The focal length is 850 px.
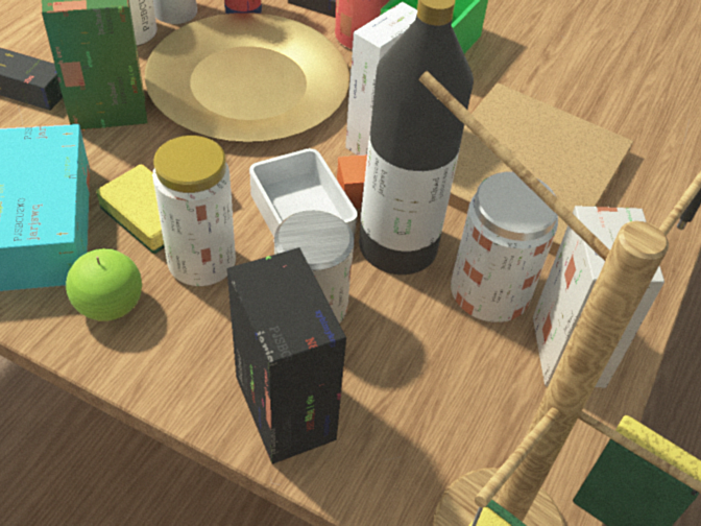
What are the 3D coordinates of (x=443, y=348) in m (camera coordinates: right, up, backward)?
(0.094, -0.086, -0.854)

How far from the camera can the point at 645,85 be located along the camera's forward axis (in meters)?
1.15

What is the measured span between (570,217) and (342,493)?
0.39 metres

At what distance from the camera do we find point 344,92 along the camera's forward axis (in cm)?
106.9

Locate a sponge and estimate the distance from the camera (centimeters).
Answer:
(638, 481), 55.4 centimeters

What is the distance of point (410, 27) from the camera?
72.3cm

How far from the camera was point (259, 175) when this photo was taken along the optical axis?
96.3 centimetres

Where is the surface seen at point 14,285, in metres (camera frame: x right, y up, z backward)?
(-0.334, -0.022, -0.863)

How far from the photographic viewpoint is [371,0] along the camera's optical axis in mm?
1088

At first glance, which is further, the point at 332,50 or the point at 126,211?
the point at 332,50

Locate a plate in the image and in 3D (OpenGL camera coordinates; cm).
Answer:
(246,76), at (-13.3, 23.9, -109.8)

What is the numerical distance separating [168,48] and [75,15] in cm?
20.8

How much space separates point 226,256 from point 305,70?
0.35 m

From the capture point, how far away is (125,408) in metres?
0.79

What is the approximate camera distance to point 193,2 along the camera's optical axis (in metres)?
1.16

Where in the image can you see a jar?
(195,209)

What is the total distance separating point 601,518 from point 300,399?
0.25m

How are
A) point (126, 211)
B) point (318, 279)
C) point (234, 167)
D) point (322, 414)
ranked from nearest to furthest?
point (322, 414), point (318, 279), point (126, 211), point (234, 167)

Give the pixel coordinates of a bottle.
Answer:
(413, 143)

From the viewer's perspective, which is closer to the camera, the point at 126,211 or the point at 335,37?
the point at 126,211

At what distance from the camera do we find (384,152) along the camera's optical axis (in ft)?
2.60
